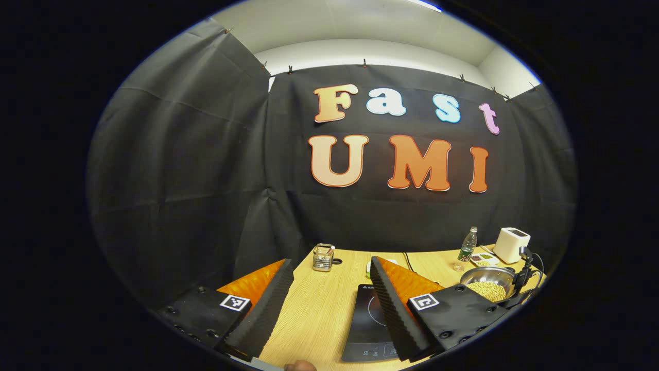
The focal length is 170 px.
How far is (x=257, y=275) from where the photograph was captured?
0.326ft

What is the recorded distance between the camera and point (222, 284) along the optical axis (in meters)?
0.464

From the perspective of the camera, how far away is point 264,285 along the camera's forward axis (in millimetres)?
87

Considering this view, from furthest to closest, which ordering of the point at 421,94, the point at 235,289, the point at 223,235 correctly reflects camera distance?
1. the point at 421,94
2. the point at 223,235
3. the point at 235,289

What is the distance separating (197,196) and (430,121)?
1.152 m

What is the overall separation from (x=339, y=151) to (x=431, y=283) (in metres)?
0.793

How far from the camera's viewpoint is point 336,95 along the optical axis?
2.774 ft

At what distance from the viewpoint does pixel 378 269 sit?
0.369 ft

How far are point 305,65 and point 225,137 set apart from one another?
37.60 inches

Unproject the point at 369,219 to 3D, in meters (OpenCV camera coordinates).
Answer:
(0.198, 0.182, 0.775)

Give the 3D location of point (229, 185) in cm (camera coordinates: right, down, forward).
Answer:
(-42.5, -0.8, 60.5)

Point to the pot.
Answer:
(489, 283)

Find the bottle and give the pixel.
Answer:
(467, 245)

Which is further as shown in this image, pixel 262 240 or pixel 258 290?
pixel 262 240

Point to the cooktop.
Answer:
(368, 319)

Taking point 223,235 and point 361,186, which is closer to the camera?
point 223,235

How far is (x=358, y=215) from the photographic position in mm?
788

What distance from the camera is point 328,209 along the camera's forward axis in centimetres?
82.4

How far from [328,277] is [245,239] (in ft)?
1.368

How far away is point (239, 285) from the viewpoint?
81 millimetres

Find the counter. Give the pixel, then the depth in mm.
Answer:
[319,309], 329 mm
